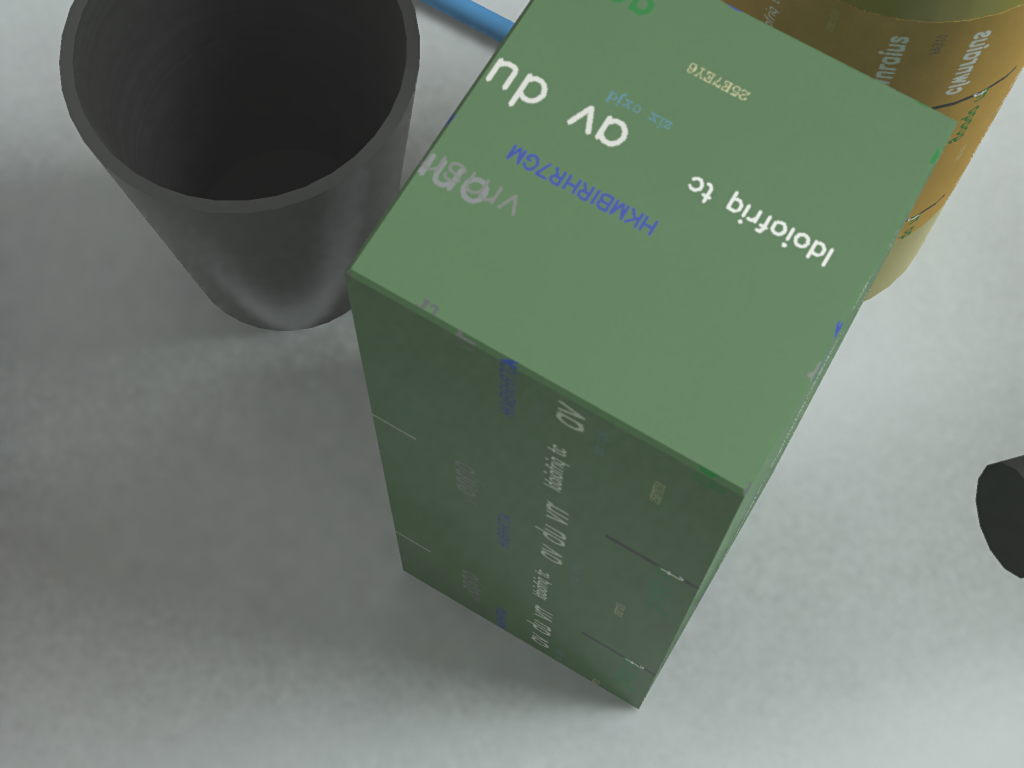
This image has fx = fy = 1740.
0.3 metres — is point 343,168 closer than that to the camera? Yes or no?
No.
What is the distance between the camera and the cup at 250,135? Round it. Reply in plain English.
Estimated at 0.48 metres.
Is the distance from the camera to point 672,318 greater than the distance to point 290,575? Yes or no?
No.
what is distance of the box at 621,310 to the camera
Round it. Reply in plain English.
That's 0.26 metres.
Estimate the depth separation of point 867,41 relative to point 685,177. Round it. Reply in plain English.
By about 0.07 metres.
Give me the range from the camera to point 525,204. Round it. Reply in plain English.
0.27 metres from the camera.
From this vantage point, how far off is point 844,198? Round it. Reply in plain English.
Depth: 0.27 metres.
